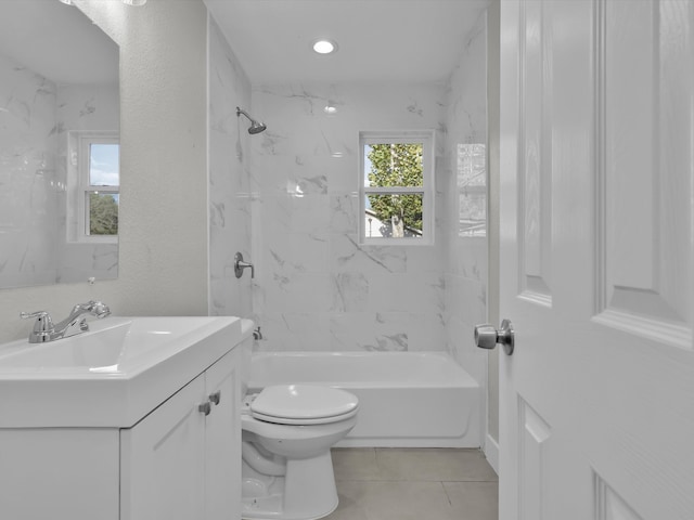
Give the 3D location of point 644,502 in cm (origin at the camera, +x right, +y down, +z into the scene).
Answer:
(27, 22, 39)

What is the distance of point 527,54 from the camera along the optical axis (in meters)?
0.71

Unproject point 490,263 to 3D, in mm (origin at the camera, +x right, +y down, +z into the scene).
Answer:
(809, 21, 2408)

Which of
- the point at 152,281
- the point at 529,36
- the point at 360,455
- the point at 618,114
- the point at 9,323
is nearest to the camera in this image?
the point at 618,114

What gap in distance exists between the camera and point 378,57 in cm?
297

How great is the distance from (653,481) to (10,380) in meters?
0.86

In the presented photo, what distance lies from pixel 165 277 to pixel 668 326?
6.05 feet

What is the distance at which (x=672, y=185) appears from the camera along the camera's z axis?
1.18ft

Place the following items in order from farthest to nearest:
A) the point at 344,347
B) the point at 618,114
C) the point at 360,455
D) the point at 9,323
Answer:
the point at 344,347 > the point at 360,455 > the point at 9,323 > the point at 618,114

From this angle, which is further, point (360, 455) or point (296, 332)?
point (296, 332)

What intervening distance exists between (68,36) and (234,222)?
1.68m

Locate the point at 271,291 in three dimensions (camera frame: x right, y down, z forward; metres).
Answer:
(-0.60, 0.25, 3.38)

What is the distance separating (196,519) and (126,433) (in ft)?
1.60

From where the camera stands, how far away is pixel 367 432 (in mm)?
2570

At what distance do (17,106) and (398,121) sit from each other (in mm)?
2691

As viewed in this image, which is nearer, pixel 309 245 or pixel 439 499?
pixel 439 499

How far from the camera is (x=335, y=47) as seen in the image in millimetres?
2812

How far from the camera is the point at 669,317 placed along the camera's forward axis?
1.21 ft

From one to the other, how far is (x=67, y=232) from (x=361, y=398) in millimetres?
1810

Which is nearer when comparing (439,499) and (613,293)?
(613,293)

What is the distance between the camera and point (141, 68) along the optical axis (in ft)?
5.55

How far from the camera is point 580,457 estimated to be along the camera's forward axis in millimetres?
516

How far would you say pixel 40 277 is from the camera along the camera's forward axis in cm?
118
